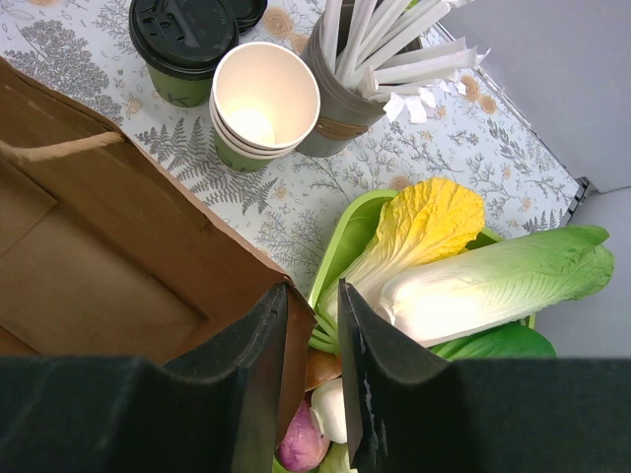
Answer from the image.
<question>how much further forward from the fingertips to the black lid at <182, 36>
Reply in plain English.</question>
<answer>0.255 m along the approach axis.</answer>
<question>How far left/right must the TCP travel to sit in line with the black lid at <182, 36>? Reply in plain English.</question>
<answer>About 0.111 m left.</answer>
